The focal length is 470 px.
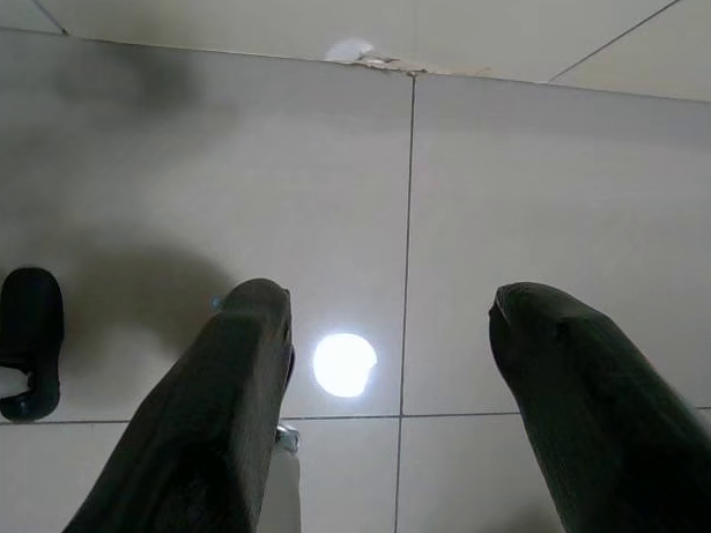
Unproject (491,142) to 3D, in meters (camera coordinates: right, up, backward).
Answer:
(0.211, 0.192, -0.724)

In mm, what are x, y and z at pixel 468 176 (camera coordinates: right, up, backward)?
(174, 139, -720)

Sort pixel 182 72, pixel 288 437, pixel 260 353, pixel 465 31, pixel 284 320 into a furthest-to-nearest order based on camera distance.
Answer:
pixel 182 72
pixel 465 31
pixel 288 437
pixel 284 320
pixel 260 353

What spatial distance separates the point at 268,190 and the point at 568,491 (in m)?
0.63

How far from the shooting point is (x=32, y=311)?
23.50 inches

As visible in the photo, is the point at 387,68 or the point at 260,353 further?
the point at 387,68

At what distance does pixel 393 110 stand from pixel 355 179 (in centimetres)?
11.9

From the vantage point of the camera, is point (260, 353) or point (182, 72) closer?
point (260, 353)

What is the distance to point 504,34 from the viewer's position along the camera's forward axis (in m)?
0.55

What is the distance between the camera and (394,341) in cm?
71.2

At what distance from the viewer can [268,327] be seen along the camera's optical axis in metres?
0.08

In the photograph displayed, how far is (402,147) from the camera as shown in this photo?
701 millimetres

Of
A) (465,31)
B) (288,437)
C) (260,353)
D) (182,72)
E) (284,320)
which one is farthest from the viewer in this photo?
(182,72)

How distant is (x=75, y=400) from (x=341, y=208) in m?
0.46

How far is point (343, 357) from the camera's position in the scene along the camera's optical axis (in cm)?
70.1

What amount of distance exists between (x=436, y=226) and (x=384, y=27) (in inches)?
11.53

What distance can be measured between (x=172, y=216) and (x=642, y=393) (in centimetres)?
66.0

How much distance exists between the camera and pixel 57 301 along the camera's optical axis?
621 millimetres

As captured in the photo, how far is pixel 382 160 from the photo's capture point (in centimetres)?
69.7

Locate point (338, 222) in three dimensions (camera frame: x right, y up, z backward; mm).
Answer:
(-26, 65, -690)

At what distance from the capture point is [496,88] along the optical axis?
28.44 inches

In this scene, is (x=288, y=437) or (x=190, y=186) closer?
(x=288, y=437)

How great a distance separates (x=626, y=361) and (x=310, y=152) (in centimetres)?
64.6
